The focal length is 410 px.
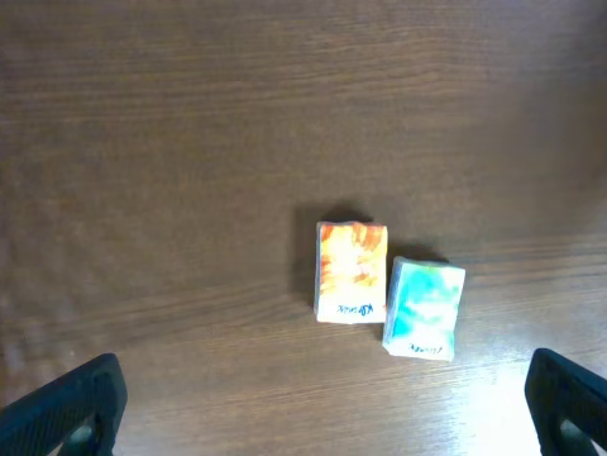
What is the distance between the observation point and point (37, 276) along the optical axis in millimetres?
329

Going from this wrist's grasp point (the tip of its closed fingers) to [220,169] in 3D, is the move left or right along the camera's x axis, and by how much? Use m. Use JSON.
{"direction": "left", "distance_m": 0.070}

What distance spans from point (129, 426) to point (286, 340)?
142 millimetres

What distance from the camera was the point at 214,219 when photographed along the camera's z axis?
332 mm

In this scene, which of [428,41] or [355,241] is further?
[428,41]

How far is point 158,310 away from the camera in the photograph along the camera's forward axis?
0.333 meters

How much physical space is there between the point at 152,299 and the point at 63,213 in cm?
9.5

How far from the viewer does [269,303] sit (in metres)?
0.336

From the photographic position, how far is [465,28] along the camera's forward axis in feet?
1.091

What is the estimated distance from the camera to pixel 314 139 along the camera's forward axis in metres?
0.332

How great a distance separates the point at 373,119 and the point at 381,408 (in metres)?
0.241

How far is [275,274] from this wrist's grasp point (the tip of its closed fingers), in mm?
242

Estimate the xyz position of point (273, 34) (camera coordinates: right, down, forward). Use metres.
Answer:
(-0.023, -0.153, 0.328)

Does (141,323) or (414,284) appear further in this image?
(141,323)

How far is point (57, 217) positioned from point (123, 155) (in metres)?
0.070

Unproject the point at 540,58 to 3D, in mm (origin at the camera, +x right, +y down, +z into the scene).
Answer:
(202, -144, 336)

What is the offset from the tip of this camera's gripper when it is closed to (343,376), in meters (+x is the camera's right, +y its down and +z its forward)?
(0.028, 0.090, 0.245)

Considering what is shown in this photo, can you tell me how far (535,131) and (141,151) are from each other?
12.83 inches

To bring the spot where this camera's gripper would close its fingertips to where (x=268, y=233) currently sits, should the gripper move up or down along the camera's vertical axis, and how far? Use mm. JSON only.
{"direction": "up", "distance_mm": 29}

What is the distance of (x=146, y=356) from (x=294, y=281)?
13.2cm

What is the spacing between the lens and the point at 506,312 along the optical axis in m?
0.343

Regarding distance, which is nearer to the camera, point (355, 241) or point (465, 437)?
point (355, 241)

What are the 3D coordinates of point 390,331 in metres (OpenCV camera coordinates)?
(0.067, 0.080, 0.314)

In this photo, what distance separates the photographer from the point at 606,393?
2.74 inches

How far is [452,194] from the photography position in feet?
1.108
